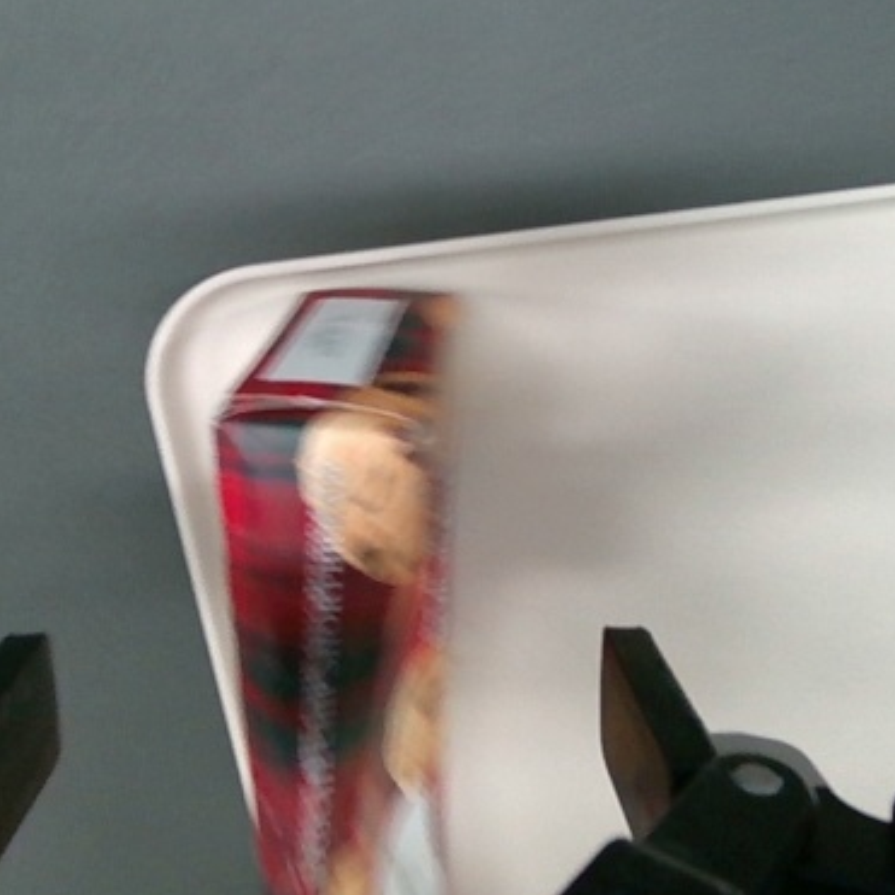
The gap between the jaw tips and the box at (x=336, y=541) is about 5 cm.
